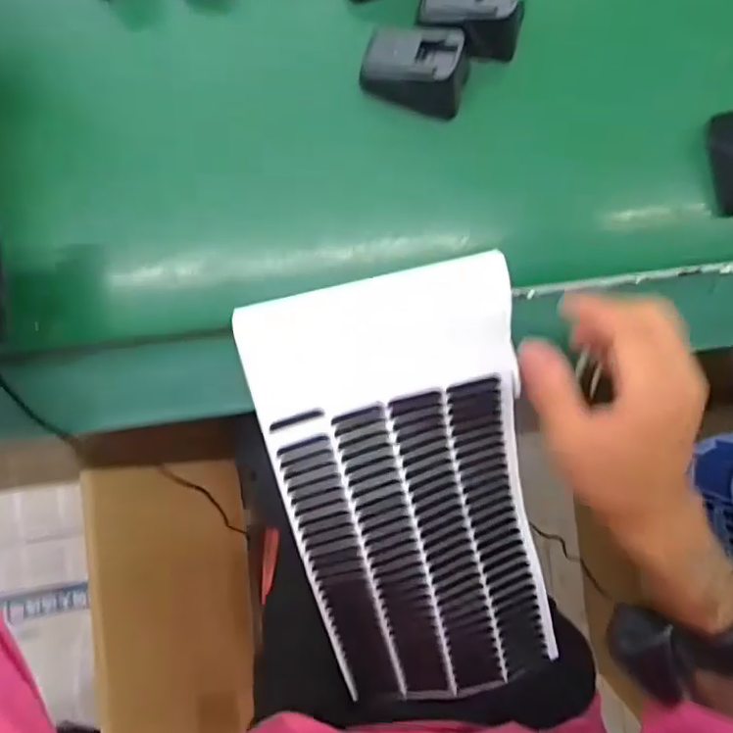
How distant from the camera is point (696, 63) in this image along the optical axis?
49.88 inches

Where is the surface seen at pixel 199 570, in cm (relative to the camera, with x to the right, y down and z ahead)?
(-21.6, 26.4, 76.3)

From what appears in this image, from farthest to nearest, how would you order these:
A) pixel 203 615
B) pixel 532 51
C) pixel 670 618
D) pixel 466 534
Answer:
1. pixel 532 51
2. pixel 203 615
3. pixel 466 534
4. pixel 670 618

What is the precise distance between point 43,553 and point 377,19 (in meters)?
0.766

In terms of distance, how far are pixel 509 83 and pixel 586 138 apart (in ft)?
0.845

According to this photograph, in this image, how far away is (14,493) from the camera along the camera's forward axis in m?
0.799

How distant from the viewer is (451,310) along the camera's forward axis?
370mm

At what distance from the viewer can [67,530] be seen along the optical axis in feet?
2.652

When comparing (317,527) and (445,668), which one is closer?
(317,527)

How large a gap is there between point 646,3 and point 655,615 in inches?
53.08

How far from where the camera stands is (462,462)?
1.365ft

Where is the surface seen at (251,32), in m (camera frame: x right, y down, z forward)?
(-0.080, -0.233, 0.412)

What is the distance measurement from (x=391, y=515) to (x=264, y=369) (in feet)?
0.445

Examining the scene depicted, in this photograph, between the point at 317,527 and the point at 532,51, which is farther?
the point at 532,51

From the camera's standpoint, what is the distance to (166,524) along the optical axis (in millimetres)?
739

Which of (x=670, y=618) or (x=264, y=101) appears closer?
(x=670, y=618)

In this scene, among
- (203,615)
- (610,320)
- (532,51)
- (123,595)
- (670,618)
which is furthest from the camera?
(532,51)

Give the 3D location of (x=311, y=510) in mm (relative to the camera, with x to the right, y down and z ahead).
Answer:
(-37, 95, 393)

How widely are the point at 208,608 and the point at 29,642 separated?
0.251 meters

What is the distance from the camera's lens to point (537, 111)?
60.52 inches

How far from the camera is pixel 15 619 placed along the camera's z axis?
0.783 meters

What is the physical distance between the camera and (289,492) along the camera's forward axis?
38.7 cm

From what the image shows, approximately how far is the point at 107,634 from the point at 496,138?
1.492 metres
